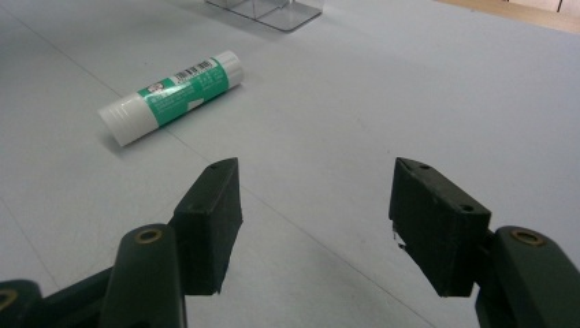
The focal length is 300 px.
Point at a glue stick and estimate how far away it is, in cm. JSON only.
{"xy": [144, 111], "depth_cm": 18.0}
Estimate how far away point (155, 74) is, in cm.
24.0
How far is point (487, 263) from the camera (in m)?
0.07
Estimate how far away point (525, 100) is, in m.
0.21
